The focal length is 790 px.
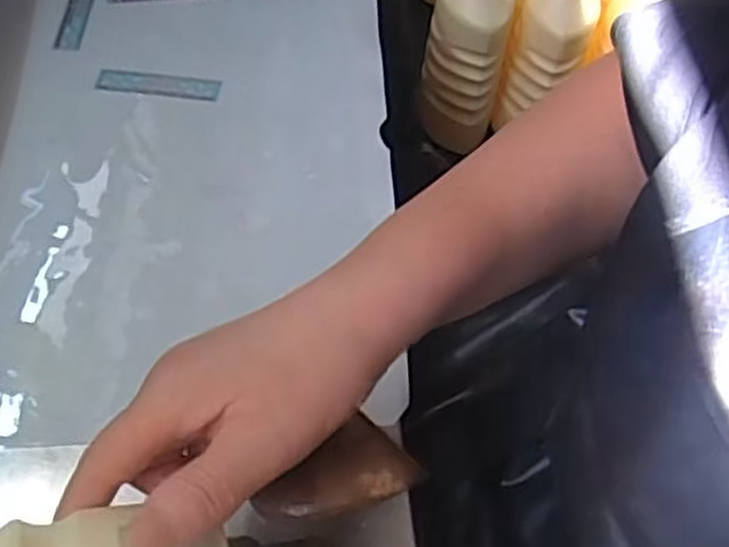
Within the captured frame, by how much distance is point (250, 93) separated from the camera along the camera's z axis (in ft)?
1.725

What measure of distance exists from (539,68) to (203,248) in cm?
39.0

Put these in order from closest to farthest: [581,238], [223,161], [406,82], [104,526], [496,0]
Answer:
1. [104,526]
2. [581,238]
3. [223,161]
4. [496,0]
5. [406,82]

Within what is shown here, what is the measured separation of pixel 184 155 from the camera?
495 mm

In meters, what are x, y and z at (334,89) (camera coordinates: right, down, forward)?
(-0.020, -0.125, 0.526)

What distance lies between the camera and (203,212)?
0.476 metres

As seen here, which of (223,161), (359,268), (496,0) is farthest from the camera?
(496,0)

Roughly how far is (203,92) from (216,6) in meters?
0.083

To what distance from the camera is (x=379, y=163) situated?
49.1 centimetres

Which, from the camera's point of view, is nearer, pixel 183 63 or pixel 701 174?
pixel 701 174

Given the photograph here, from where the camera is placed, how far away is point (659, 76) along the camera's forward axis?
0.336 meters

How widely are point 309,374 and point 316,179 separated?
0.229m

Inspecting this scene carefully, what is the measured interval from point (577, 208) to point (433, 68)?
0.429 metres

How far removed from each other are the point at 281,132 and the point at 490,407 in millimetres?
226

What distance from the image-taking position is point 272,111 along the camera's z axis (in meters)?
0.519

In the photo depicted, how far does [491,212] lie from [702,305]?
9.6cm

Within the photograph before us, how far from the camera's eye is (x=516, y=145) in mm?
351

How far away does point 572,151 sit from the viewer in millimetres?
344

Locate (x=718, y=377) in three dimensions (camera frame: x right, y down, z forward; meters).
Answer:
(0.110, 0.032, 0.242)

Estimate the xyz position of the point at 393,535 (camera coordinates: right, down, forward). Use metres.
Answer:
(0.014, 0.123, 0.380)

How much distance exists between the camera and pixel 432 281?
0.296 metres

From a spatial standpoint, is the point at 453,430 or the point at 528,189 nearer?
the point at 528,189
